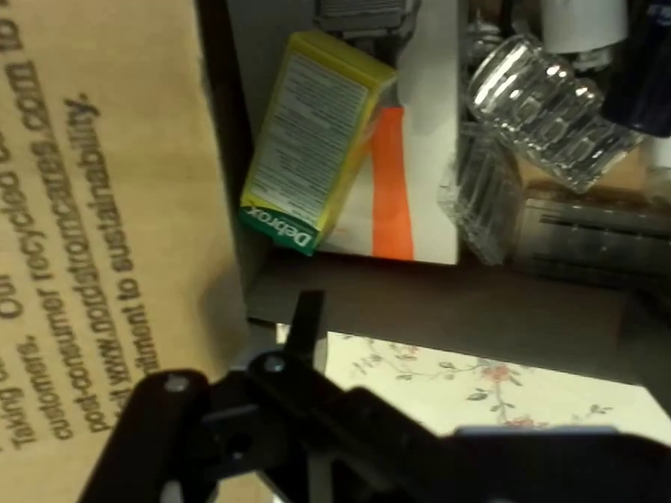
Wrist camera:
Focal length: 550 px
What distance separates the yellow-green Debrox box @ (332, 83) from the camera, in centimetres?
About 24.2cm.
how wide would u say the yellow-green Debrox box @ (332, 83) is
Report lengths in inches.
About 1.9in.
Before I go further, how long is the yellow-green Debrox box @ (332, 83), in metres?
About 0.104m.
